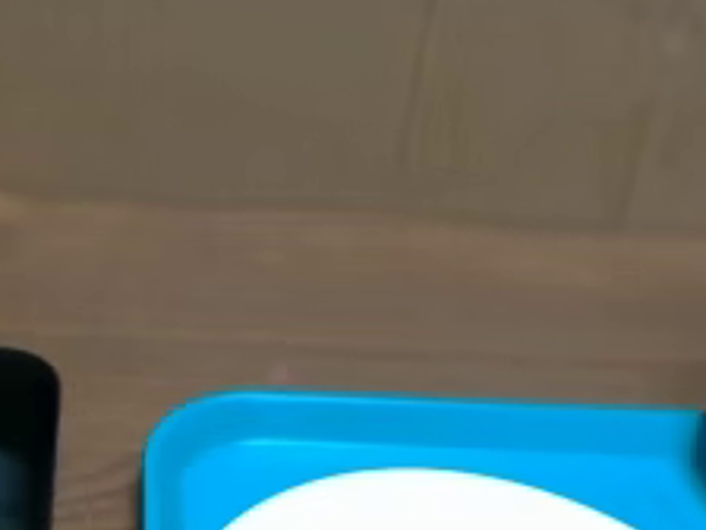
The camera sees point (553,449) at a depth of 43.3 cm.
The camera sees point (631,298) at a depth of 58.7 cm.
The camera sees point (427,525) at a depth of 35.0 cm.
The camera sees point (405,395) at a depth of 46.1 cm.
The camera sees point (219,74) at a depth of 59.5 cm.
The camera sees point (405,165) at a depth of 63.9 cm.
